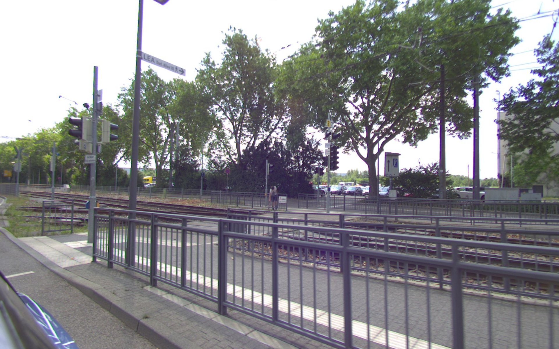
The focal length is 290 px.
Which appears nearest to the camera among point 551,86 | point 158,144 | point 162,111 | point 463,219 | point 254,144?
point 463,219

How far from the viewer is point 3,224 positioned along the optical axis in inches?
290

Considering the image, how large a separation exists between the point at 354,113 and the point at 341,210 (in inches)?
664

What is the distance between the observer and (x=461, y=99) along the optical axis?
78.3 feet

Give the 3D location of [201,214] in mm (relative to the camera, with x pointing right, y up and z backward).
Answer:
(-3329, -1791, -13102)

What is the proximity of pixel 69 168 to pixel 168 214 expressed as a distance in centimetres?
7813

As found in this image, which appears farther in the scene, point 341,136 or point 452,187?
point 341,136

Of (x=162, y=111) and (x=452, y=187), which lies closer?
(x=452, y=187)

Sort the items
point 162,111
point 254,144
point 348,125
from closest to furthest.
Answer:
point 348,125 → point 254,144 → point 162,111

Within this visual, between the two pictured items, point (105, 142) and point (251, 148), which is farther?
point (105, 142)

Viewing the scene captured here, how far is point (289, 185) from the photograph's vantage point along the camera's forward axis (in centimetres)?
3290

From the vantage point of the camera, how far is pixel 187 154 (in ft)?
143

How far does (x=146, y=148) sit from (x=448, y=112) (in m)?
46.6

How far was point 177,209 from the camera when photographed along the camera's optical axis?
581 inches

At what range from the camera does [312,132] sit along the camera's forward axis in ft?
91.4

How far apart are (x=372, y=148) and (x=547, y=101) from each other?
1202cm

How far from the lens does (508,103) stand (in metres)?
20.4

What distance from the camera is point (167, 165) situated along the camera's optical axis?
47.9 m

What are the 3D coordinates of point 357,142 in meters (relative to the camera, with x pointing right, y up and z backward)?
(7.67, 2.78, -27.19)

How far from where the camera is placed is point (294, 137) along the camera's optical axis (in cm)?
2695

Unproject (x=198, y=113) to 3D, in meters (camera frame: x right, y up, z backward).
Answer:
(-9.19, 7.03, -34.94)

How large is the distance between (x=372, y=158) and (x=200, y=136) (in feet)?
83.8

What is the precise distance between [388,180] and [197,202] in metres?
16.6
